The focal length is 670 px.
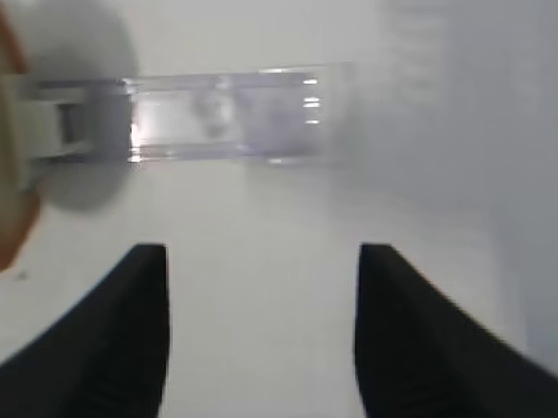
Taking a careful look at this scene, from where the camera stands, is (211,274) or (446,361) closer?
(446,361)

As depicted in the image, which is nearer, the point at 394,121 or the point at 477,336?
the point at 477,336

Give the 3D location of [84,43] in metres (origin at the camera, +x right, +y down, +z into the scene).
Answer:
(-0.075, -0.064, 0.253)

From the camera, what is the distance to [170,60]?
25.3 cm

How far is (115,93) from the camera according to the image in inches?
10.12

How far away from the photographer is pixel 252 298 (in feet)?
0.902

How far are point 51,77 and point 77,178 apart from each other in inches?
1.63

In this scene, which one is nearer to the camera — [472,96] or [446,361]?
[446,361]

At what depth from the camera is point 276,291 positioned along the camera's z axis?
0.274 m

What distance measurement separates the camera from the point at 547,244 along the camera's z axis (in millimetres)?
263

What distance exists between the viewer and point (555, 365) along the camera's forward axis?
0.274m

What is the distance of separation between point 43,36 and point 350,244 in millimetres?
145

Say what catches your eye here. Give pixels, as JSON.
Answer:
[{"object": "clear plastic holder rail", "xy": [220, 117]}]

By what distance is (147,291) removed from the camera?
102 millimetres

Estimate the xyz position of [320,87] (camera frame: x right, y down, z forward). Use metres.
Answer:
(0.016, -0.047, 0.253)

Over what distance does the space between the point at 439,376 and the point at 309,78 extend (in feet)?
0.612

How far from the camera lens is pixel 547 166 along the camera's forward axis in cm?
25.6

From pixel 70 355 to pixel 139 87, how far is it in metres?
0.189
